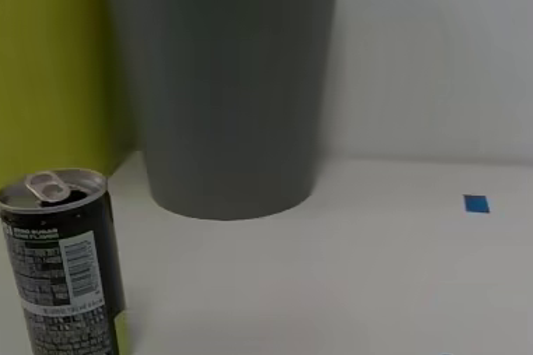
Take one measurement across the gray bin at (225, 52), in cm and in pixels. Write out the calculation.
Actual size ≈ 16.0 cm
Edge pixels: (128, 67), (325, 67)
Size in pixels = 325 - 128 = 197 px
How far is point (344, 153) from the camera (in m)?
0.60
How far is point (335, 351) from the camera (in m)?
0.31
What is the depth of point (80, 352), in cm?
27.5
